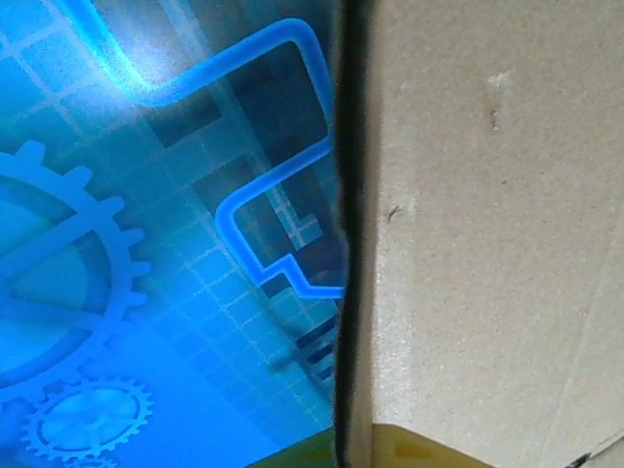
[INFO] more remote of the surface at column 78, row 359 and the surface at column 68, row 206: surface at column 78, row 359
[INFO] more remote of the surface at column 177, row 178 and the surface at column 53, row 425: surface at column 53, row 425
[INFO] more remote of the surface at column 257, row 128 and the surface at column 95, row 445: surface at column 95, row 445
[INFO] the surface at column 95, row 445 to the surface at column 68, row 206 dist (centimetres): 30.6
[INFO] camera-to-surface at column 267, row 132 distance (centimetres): 46.9
